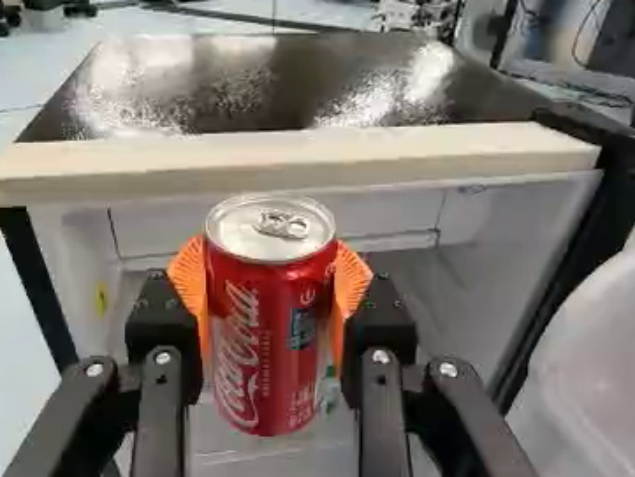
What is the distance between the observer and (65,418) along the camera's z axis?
109 millimetres

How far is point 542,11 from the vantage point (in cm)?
296.3

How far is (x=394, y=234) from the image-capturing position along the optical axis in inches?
18.74

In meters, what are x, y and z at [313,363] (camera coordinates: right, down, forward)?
(-0.002, 0.050, 0.180)

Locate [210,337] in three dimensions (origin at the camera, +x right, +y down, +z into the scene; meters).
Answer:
(-0.041, 0.037, 0.162)

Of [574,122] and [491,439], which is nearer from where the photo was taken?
[491,439]

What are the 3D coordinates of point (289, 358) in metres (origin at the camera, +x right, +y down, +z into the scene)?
(-0.012, 0.046, 0.170)

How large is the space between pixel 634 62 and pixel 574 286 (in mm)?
3264

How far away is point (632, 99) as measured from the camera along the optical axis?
114.62 inches

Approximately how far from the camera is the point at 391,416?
0.390ft

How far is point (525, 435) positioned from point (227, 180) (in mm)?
344

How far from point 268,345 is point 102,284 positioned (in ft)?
0.912

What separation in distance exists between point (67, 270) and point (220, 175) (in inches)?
5.45

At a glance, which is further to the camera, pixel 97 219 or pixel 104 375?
pixel 97 219

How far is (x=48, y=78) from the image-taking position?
2539 millimetres

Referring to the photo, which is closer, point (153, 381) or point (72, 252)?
point (153, 381)

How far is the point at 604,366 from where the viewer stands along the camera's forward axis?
344 mm

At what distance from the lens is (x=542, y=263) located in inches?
16.00

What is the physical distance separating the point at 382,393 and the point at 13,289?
1370 millimetres

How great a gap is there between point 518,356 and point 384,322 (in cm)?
40.0

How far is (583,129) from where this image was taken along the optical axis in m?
0.341

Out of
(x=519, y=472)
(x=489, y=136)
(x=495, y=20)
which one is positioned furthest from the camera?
(x=495, y=20)

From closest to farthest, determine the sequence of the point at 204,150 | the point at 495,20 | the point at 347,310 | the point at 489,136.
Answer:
1. the point at 347,310
2. the point at 204,150
3. the point at 489,136
4. the point at 495,20
